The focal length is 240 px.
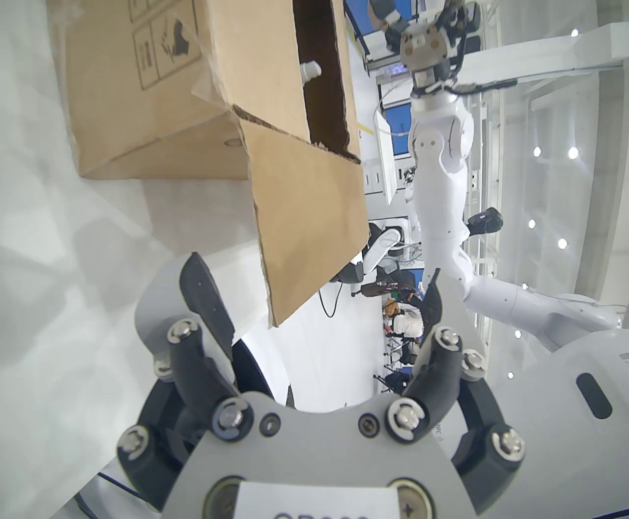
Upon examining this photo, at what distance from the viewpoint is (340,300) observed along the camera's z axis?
268.7 centimetres

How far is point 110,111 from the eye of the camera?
141mm

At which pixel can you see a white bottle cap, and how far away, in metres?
(310, 71), 0.260 metres

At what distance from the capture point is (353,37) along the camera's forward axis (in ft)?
13.018

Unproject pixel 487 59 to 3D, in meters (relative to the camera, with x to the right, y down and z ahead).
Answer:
(4.090, -4.920, 5.268)

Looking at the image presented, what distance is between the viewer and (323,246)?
0.211m

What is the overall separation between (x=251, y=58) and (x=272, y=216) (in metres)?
0.093

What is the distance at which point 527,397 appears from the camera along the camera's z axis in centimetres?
34.0

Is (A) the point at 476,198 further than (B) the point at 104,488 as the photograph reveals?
Yes

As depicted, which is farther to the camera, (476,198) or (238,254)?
(476,198)

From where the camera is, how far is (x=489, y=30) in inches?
209.80

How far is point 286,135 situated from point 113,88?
0.110 meters

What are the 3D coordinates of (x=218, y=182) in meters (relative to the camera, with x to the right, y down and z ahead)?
(-0.136, -0.104, 0.311)

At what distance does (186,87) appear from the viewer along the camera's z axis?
115 mm

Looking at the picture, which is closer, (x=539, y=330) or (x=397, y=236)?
(x=539, y=330)

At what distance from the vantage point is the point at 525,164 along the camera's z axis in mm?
7257

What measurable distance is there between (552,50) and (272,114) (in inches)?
338.34

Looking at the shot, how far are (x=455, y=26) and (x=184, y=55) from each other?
1.193ft
